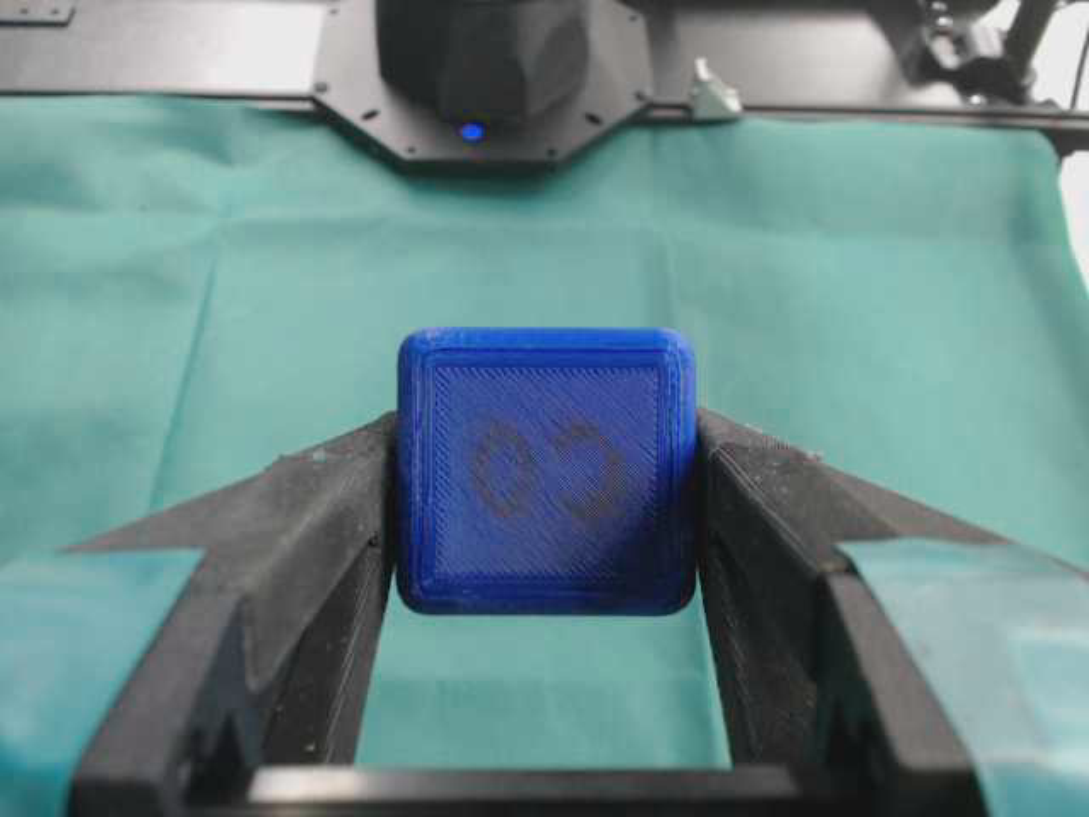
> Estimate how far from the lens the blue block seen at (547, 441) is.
Around 15.1 centimeters.
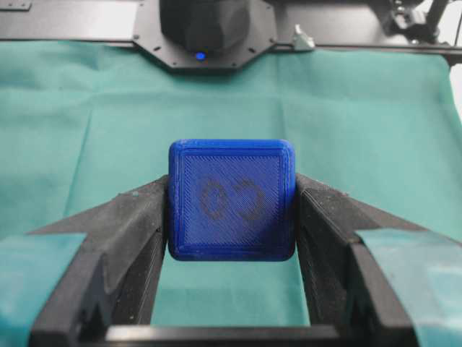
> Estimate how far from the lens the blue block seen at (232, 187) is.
Around 15.1 centimeters.
